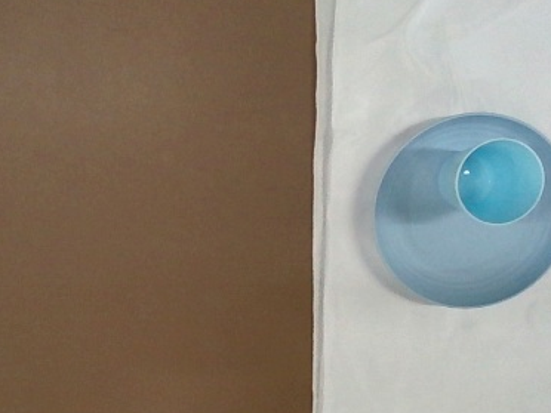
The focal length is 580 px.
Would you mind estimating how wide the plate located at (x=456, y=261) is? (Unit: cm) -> 20 centimetres
